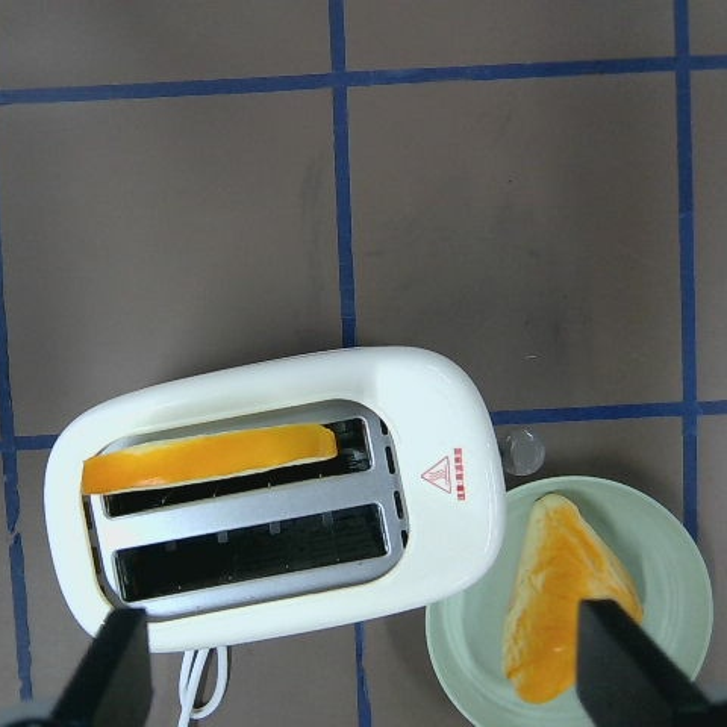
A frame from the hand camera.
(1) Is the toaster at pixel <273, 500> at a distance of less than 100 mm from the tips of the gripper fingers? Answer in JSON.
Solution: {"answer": false}
